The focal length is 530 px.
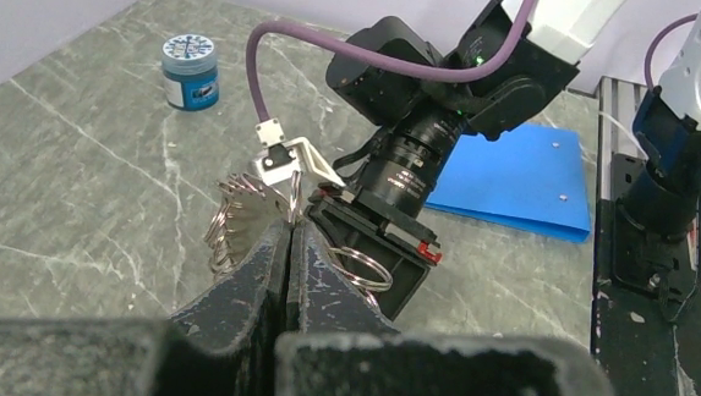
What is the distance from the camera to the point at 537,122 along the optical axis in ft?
2.229

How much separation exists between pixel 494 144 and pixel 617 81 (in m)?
0.287

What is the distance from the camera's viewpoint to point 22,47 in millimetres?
638

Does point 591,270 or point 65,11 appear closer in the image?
point 591,270

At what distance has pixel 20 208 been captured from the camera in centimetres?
48.9

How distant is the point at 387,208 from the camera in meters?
0.392

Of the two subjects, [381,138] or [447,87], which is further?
[381,138]

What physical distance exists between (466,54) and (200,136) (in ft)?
1.069

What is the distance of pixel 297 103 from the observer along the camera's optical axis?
65.8cm

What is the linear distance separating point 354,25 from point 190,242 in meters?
0.513

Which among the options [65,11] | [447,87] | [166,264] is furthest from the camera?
[65,11]

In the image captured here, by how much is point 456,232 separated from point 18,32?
1.916ft

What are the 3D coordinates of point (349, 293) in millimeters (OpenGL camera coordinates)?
(0, -17, -93)

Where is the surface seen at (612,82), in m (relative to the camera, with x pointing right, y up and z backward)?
(0.371, 0.165, -0.763)

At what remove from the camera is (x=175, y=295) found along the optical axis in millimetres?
445

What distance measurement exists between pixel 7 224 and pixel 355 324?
51.0 centimetres

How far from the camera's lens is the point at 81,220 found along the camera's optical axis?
0.488m

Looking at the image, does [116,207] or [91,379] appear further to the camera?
[116,207]

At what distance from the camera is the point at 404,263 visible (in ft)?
1.365

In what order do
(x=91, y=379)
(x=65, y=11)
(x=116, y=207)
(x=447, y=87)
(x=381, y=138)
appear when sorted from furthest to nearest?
(x=65, y=11)
(x=116, y=207)
(x=381, y=138)
(x=447, y=87)
(x=91, y=379)

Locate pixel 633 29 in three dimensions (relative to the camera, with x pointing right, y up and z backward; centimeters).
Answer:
(37.9, 22.7, -71.8)

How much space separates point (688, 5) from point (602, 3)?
43.2 centimetres

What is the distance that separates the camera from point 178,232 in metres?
0.493
